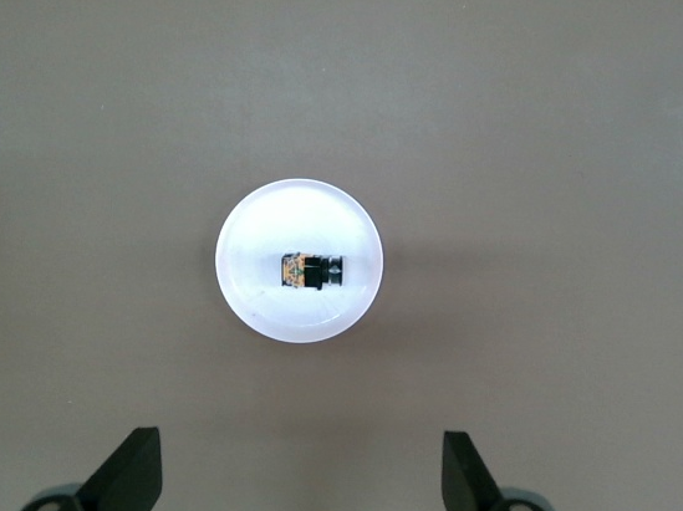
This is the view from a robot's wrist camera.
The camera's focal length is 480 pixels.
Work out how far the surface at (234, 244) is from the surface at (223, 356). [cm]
13.7 cm.

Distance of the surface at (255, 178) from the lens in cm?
53.5 cm.

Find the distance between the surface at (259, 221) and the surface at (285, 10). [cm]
22.4 cm.

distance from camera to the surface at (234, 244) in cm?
54.2 cm.

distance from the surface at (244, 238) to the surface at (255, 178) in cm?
6.8 cm.

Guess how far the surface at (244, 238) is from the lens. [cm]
54.3 cm.

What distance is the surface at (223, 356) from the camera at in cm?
56.8 cm.

